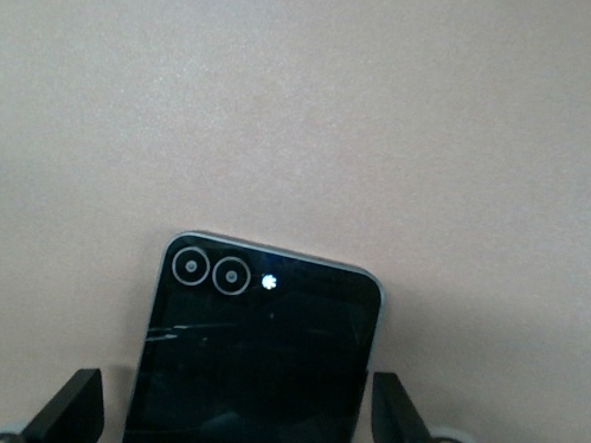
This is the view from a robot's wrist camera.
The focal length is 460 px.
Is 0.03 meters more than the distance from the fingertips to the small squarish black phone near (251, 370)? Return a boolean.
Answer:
True
